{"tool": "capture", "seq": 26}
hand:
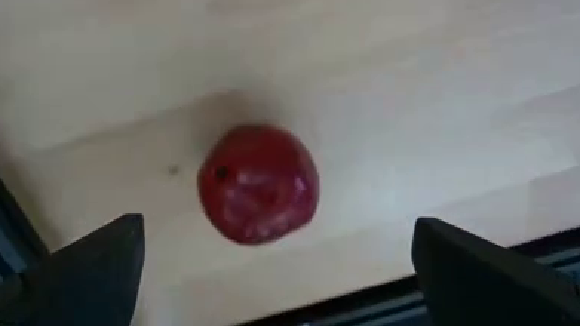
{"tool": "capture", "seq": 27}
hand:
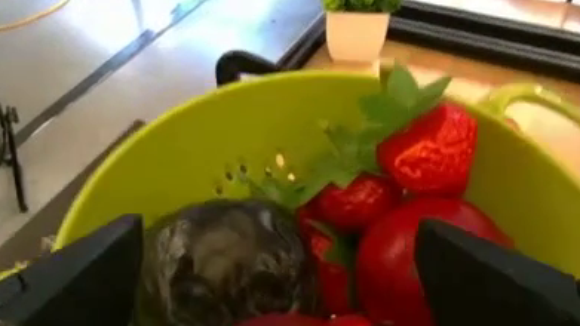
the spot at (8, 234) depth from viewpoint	1.375 m.
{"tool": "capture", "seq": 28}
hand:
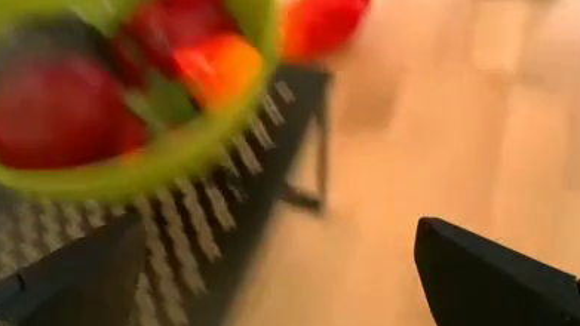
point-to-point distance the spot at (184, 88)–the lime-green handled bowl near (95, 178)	0.056 m.
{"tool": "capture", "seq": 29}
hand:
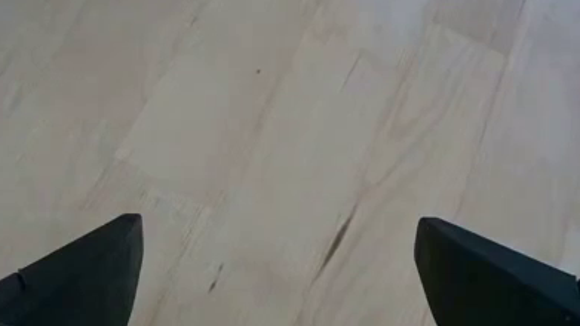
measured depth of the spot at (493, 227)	0.216 m.
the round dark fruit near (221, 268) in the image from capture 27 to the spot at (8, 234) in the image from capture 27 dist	1.525 m.
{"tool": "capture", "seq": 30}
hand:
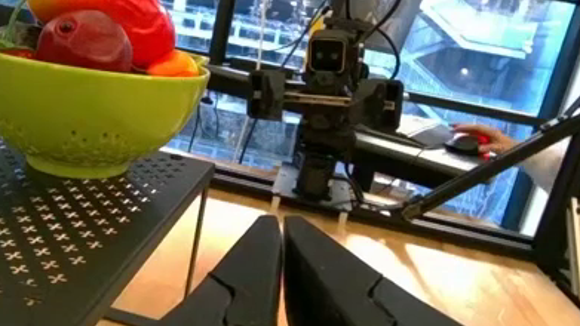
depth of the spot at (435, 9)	3.307 m.
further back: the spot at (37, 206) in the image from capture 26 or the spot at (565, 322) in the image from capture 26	The spot at (37, 206) in the image from capture 26.
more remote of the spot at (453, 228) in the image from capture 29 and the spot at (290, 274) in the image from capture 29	The spot at (290, 274) in the image from capture 29.
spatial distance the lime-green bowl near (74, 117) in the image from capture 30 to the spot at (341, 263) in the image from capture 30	0.190 m.
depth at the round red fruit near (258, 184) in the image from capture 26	0.175 m.
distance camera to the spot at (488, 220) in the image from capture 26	0.267 m.
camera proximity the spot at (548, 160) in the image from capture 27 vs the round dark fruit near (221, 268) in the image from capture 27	The round dark fruit near (221, 268) in the image from capture 27.
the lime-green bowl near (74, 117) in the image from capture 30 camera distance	0.227 m.
